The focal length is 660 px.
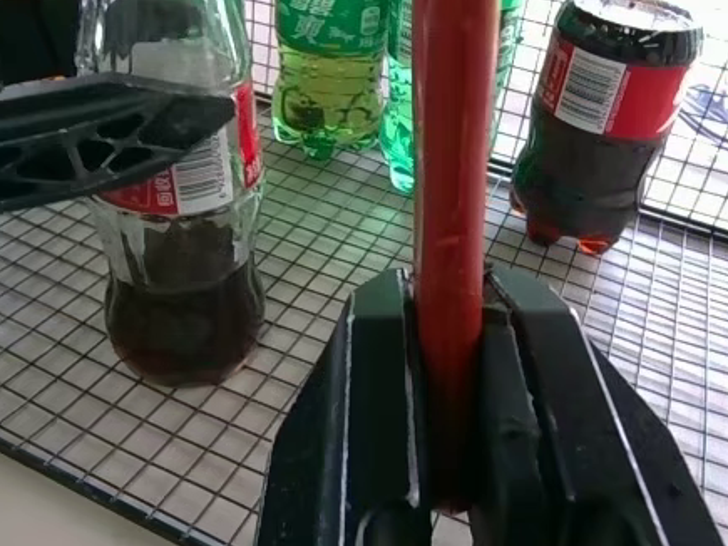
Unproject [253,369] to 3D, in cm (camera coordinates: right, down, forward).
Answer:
(-4.2, 3.7, 25.7)

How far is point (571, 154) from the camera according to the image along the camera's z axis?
0.294 m

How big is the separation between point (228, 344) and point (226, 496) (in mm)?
52

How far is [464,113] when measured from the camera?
0.203 ft

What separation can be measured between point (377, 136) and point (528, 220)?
0.096 m

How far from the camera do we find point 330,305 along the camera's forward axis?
0.287 m

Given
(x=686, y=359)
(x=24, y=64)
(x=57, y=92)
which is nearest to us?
(x=57, y=92)

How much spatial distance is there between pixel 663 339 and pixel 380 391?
0.262 m

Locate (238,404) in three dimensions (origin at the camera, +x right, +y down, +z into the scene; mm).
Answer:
(-45, 47, 243)

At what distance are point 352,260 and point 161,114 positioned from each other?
0.157m

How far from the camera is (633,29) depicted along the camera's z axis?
255 millimetres

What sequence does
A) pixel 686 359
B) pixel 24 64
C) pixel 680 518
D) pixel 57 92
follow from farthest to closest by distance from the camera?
pixel 686 359
pixel 24 64
pixel 57 92
pixel 680 518

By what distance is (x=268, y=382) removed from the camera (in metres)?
0.252

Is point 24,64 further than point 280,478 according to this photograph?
Yes

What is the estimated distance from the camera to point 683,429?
258 mm

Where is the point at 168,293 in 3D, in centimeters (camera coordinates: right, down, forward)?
(-6.4, 0.7, 21.8)

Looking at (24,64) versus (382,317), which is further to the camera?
(24,64)

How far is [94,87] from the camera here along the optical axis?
6.19 inches

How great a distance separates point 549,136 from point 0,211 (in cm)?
22.7

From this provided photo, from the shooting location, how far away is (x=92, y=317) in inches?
10.53

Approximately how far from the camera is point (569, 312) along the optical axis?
0.078 metres

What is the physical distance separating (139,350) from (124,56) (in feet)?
0.346

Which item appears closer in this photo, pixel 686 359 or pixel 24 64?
pixel 24 64
